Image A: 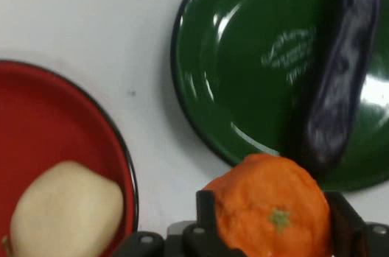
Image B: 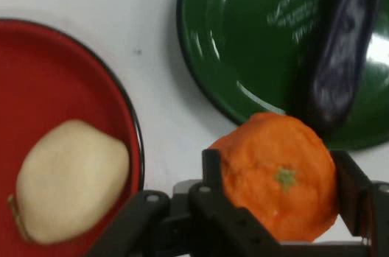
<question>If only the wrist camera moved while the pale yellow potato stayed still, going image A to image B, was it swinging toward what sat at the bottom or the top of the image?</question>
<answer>The bottom.</answer>
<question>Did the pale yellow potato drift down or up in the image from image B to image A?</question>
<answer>Down.</answer>
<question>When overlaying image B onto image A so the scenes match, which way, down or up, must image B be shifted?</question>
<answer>Down.</answer>
